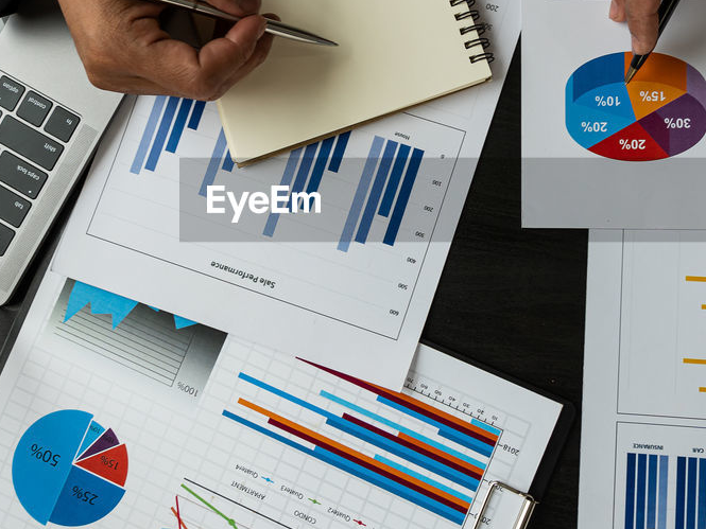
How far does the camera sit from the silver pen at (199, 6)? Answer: Approximately 49.1 cm.
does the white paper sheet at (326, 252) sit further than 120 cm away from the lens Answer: no
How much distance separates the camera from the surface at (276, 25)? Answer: Its depth is about 50.9 cm.
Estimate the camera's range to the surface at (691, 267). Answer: I'd estimate 52.3 cm.
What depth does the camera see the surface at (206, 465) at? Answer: 53.3 cm.
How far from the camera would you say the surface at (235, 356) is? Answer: Roughly 53.7 cm.
